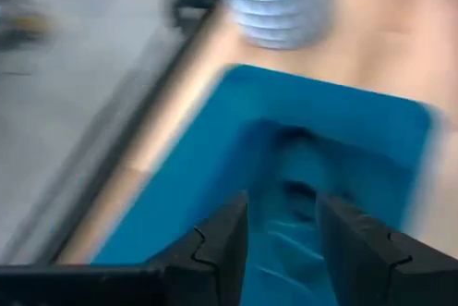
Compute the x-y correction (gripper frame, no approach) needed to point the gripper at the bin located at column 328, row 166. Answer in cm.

It's 6 cm to the right and 5 cm down in the gripper's frame.

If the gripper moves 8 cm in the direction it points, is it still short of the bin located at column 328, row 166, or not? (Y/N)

Y

